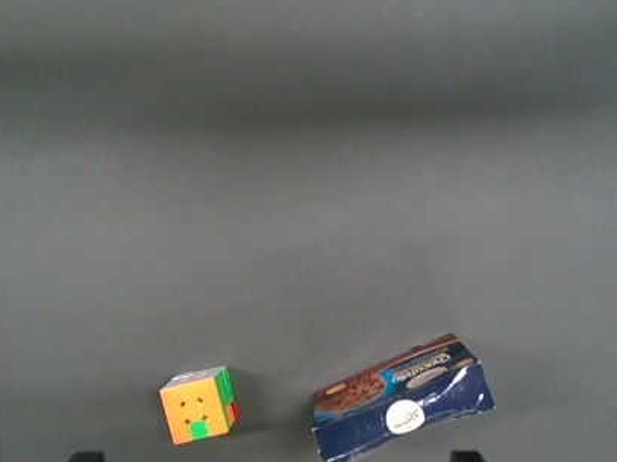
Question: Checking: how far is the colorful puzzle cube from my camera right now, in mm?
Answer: The distance from the camera to the colorful puzzle cube comes out to 559 mm.

